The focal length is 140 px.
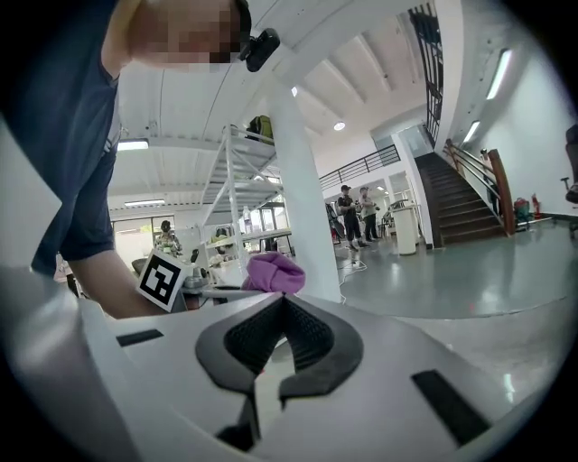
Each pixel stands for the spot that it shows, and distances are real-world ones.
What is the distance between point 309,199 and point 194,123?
221.2 cm

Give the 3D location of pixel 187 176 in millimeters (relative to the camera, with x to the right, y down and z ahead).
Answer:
(-2639, -1347, 2968)

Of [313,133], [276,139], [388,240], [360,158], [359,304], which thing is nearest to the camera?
[359,304]

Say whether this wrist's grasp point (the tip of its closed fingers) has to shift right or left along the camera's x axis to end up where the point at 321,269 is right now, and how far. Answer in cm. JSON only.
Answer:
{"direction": "right", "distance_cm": 26.6}

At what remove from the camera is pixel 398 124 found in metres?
4.440

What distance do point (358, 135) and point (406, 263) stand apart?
6681mm

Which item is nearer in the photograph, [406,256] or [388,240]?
[406,256]

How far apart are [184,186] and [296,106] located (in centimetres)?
380.9

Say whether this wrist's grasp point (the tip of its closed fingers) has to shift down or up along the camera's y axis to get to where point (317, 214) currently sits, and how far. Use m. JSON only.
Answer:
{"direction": "up", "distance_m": 0.159}

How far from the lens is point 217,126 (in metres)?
1.797

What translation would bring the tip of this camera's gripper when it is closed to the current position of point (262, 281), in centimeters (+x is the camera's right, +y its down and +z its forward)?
(-3.6, 3.6, 10.6)

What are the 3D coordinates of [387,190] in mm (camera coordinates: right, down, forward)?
(4297, -1602, 5035)

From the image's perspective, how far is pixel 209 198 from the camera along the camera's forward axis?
2182 millimetres

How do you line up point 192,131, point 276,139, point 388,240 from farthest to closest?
point 388,240 > point 192,131 > point 276,139

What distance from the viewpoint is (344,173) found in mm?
6454

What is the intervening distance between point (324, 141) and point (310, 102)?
2800 millimetres

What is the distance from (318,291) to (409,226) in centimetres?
188.0

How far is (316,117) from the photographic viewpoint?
5164 mm

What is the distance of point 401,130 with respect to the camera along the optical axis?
476.6cm

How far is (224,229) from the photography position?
5.216 m

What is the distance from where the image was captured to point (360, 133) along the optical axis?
537.2 cm

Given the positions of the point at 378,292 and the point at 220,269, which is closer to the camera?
the point at 378,292

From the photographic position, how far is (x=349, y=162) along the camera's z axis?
20.130ft

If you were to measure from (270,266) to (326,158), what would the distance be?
26.544ft

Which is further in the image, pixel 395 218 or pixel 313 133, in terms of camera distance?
pixel 313 133

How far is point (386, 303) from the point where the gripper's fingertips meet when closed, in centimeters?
124.4

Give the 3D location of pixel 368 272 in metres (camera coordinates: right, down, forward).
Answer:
(1.033, 0.587, 1.580)
